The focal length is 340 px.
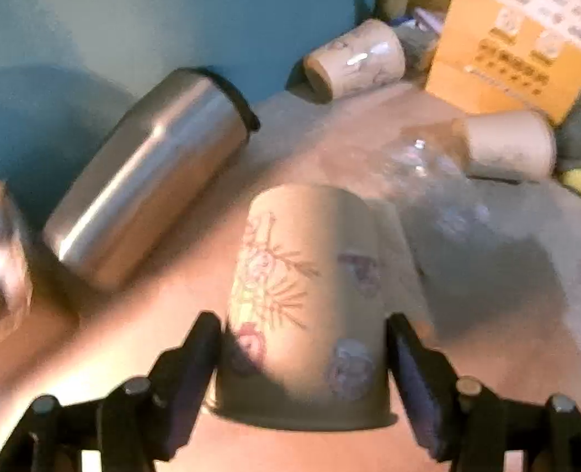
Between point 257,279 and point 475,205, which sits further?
point 475,205

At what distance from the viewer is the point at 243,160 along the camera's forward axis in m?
0.281

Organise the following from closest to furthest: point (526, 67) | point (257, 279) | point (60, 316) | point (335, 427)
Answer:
1. point (335, 427)
2. point (257, 279)
3. point (60, 316)
4. point (526, 67)

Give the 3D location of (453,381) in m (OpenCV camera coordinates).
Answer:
(0.041, 0.037, 0.072)

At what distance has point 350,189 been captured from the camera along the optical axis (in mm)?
268

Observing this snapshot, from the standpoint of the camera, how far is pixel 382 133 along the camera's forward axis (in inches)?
11.76

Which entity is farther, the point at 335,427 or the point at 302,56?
the point at 302,56

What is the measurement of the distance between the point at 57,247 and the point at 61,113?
4.69 inches

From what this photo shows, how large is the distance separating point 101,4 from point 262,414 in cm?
25.3

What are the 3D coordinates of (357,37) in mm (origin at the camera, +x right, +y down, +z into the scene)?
(63, -188, 276)

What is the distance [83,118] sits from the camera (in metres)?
0.232

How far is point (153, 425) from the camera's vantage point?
62 millimetres

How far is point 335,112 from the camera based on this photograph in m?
0.311

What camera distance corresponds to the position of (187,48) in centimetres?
23.4

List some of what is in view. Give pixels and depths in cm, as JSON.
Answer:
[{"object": "steel tumbler", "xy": [152, 171], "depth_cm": 19.5}, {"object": "printed paper cup", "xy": [307, 298], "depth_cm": 9.5}]

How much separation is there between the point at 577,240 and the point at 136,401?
36.7cm

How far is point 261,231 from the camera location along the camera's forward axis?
0.375 feet

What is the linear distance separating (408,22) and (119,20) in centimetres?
34.4
